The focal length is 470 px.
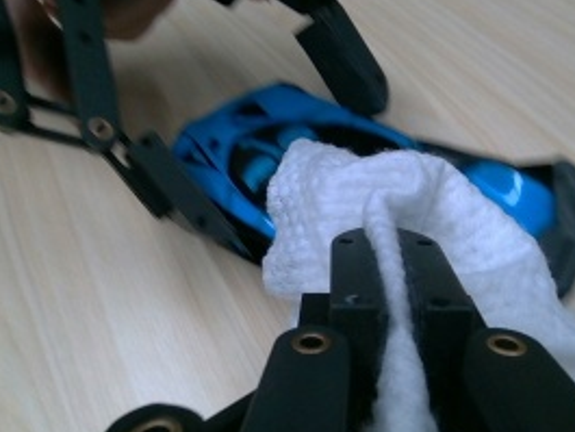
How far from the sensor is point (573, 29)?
0.731 feet

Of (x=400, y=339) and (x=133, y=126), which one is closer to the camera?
(x=400, y=339)

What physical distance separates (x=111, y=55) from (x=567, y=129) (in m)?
0.229

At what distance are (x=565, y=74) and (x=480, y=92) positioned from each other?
0.133 feet

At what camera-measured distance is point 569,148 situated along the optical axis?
179mm

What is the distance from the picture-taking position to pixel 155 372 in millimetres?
152

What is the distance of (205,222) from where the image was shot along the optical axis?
14.7 centimetres

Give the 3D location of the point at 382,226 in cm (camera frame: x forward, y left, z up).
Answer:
(10.4, -2.1, -0.2)

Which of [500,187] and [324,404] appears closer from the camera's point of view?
[324,404]

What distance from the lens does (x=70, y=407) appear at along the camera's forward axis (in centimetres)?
14.9

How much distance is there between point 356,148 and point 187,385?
0.318 ft

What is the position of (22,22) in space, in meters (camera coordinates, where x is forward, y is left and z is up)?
(0.136, 0.071, 0.052)

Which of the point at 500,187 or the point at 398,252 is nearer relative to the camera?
the point at 398,252

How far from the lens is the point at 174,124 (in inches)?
8.77

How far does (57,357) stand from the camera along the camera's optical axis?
0.160 metres

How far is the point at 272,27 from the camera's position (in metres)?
0.261

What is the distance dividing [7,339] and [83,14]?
109 millimetres

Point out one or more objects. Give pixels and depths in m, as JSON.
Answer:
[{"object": "wipe", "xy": [482, 233], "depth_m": 0.114}]
